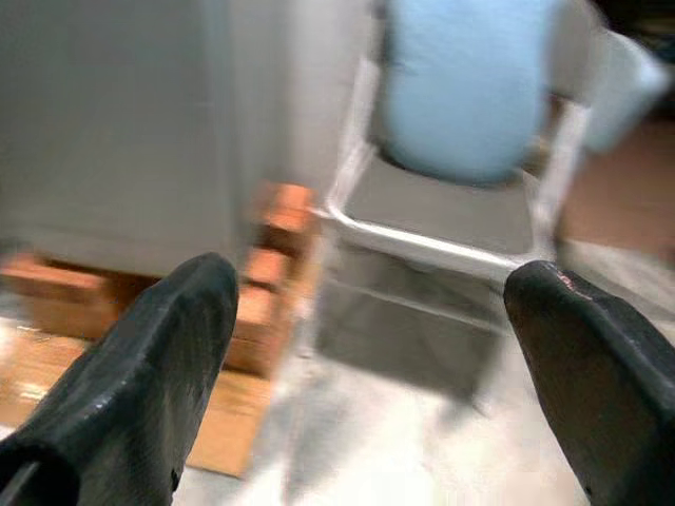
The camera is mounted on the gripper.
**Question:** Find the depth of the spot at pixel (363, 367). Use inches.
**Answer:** Around 38.4 in.

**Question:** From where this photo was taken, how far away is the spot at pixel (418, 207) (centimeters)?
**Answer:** 79.3 cm or so.

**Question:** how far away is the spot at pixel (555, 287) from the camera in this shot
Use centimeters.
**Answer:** Its depth is about 8.4 cm.

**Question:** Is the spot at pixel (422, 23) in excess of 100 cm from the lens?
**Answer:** no

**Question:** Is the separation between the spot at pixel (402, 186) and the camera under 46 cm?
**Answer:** no

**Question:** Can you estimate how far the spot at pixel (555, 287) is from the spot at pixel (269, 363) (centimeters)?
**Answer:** The distance is about 90.1 cm.

